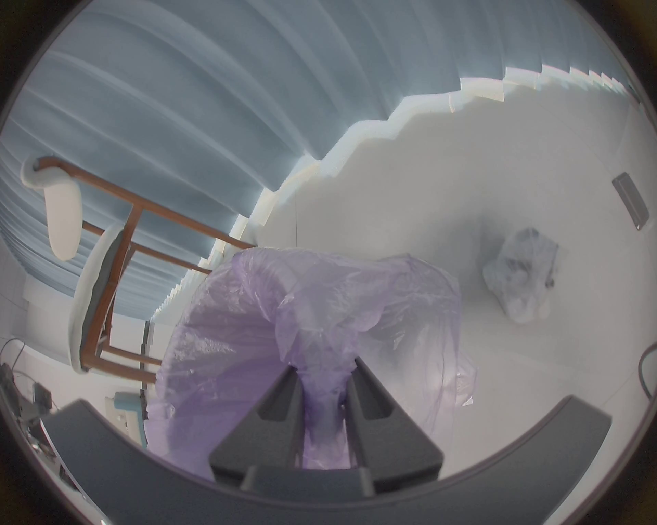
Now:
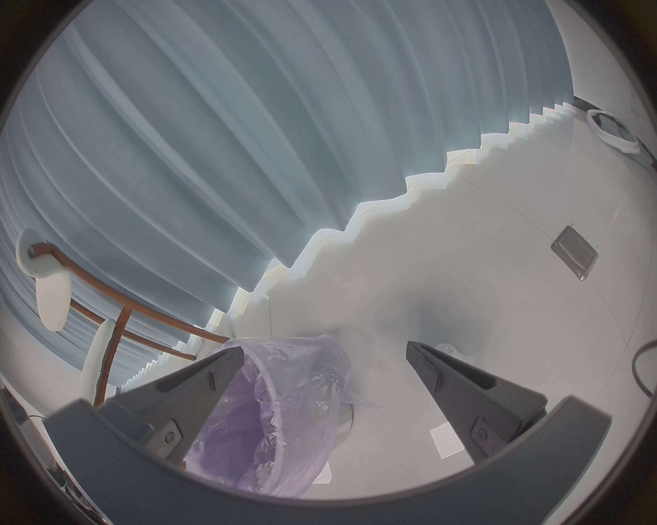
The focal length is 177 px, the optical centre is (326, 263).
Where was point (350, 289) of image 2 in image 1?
[394, 179]
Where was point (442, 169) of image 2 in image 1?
[500, 78]
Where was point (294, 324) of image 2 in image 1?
[324, 219]
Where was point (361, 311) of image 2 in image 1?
[407, 201]
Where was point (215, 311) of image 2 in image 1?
[239, 217]
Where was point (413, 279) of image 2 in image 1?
[471, 171]
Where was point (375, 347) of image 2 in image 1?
[424, 239]
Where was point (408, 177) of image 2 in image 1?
[462, 78]
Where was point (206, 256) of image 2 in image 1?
[228, 147]
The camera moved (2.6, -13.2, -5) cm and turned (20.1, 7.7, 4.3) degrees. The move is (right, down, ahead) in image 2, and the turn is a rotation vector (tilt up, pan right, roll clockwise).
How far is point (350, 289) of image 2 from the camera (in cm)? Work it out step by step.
Match in image 1: (394, 179)
Lens distortion: too large to triangulate
Depth ≈ 47.9 cm
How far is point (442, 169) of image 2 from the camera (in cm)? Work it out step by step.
Match in image 1: (500, 78)
Lens distortion: too large to triangulate
Depth ≈ 48.8 cm
